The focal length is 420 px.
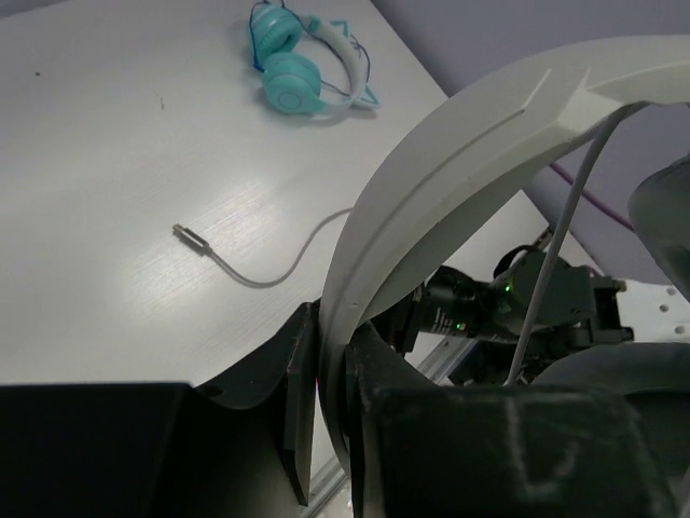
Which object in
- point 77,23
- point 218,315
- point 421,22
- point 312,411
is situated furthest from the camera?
point 421,22

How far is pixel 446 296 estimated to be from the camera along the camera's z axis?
0.379 meters

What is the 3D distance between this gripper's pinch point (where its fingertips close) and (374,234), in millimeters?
59

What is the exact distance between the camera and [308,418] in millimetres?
96

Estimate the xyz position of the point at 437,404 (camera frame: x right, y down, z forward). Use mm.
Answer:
(7, 11, 33)

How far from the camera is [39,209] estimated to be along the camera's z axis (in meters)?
0.486

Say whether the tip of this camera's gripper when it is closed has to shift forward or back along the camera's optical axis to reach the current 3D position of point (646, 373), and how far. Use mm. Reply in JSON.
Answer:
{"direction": "forward", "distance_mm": 25}

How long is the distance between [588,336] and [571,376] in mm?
222

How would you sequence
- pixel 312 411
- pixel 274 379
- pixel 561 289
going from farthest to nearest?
pixel 561 289 → pixel 312 411 → pixel 274 379

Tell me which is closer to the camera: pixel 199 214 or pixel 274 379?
pixel 274 379

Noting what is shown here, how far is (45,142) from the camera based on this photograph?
0.510 metres

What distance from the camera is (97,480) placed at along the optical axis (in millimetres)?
30

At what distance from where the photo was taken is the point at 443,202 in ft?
0.284

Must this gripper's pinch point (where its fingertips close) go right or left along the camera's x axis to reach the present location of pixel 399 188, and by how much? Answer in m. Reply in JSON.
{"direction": "right", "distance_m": 0.017}

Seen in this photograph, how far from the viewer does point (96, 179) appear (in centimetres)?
51.9

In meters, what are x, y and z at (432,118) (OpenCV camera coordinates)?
(0.020, -0.035, 0.100)

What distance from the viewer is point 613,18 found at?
0.559 m

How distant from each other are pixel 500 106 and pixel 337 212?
548mm

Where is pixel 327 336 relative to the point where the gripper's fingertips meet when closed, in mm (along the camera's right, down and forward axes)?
(0, 2, -40)

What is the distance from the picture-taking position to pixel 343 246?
10.9 centimetres

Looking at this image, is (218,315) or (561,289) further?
(218,315)

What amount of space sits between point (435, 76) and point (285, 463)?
2.785 ft

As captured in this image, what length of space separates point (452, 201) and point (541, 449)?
0.204ft

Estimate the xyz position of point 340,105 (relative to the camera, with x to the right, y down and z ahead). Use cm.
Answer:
(-1.2, -24.6, 64.9)

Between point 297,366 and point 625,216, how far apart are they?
2.573 ft

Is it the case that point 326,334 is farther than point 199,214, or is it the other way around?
point 199,214

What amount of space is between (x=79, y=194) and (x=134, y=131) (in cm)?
11.2
